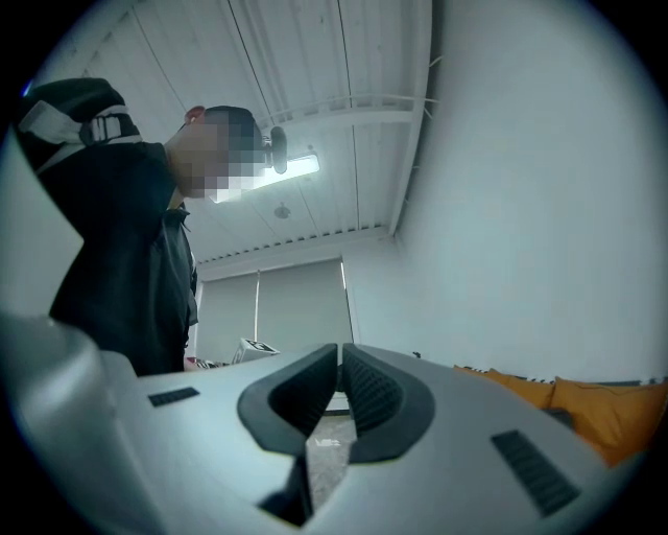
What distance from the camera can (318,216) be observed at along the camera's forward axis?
91.59 inches

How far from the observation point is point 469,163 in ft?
2.66

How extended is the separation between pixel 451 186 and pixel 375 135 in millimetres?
891

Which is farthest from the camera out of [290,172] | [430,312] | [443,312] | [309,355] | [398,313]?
[398,313]

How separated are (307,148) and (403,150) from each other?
98.9cm

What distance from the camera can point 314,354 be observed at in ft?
0.28

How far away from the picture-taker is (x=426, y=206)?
1572 mm

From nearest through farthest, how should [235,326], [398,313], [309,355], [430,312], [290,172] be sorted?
1. [309,355]
2. [290,172]
3. [430,312]
4. [398,313]
5. [235,326]

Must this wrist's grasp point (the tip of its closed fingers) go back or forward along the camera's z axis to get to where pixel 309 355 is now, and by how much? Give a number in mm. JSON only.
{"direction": "back", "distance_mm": 24}

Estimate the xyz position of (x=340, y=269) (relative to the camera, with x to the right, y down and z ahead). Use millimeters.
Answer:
(15, 80, 2734)

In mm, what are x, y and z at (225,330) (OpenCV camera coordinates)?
(-2161, 1256, 2473)

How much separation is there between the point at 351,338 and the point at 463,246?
6.168 ft

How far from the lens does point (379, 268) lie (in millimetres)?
2513

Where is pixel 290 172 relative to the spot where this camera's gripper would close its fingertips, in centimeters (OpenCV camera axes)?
(-43.4, -87.2, 115.1)

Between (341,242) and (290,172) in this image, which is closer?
(290,172)

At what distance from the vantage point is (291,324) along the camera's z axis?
7.960 feet

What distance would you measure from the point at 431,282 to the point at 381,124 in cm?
179.1

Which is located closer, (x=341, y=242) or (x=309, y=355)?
(x=309, y=355)

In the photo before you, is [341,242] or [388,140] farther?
[341,242]

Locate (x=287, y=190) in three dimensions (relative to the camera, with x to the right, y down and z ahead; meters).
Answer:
(-0.655, -0.923, 1.808)

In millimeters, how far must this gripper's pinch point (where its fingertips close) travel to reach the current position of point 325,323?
2433

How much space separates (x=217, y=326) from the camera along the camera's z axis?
2.52 metres

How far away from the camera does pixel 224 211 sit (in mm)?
1891

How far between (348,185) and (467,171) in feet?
4.40

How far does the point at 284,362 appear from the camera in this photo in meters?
0.07

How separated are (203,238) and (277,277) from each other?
1539 millimetres

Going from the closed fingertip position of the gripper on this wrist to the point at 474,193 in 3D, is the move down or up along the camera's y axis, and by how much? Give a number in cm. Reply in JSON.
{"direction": "up", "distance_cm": 55.4}
